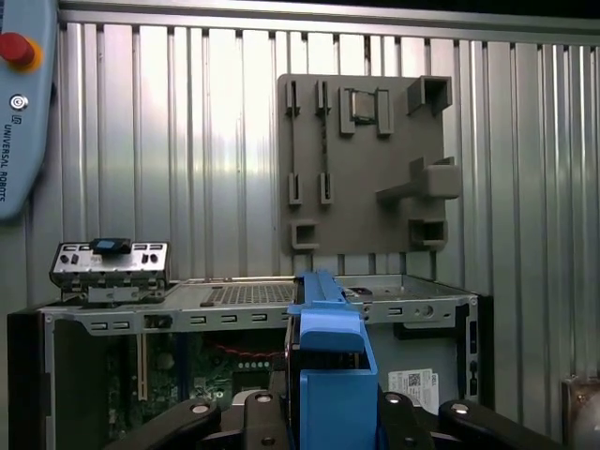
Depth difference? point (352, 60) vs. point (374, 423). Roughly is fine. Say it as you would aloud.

three hundred fifty-eight millimetres

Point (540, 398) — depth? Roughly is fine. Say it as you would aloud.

four hundred eighty-eight millimetres

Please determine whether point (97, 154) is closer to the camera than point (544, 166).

yes

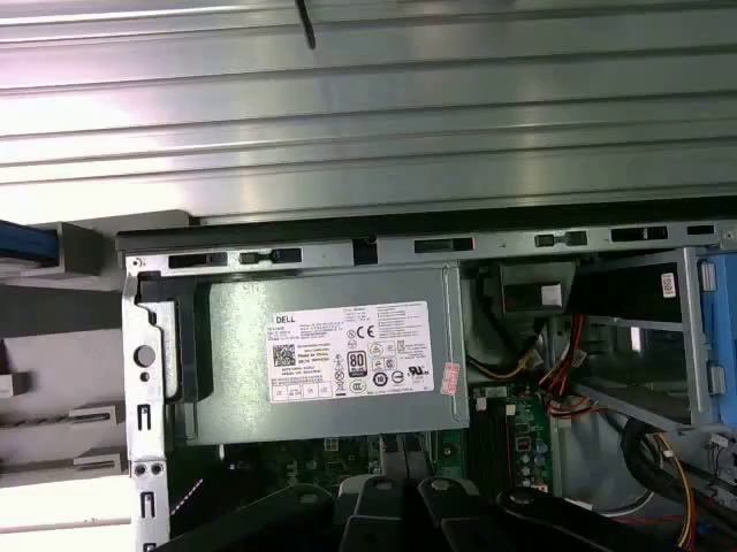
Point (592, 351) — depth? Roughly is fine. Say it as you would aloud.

three hundred fifty-nine millimetres

